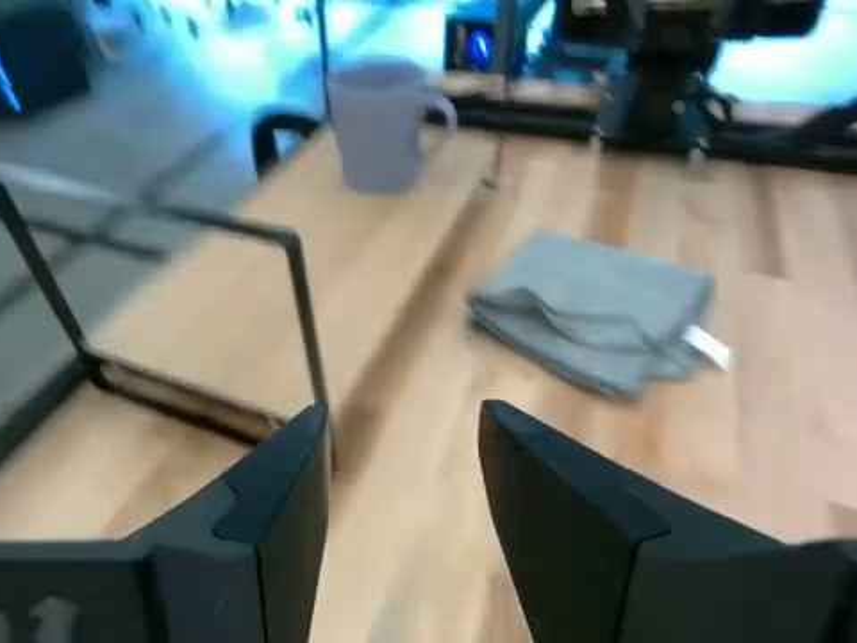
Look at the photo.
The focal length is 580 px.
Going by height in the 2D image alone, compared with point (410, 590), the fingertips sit higher.
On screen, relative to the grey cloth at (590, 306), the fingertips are lower.
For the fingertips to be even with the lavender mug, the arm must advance 42.3 centimetres.
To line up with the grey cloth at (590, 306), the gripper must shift right.
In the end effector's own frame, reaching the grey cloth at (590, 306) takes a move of 17.7 centimetres to the right, 8.3 centimetres down and 33.4 centimetres forward.
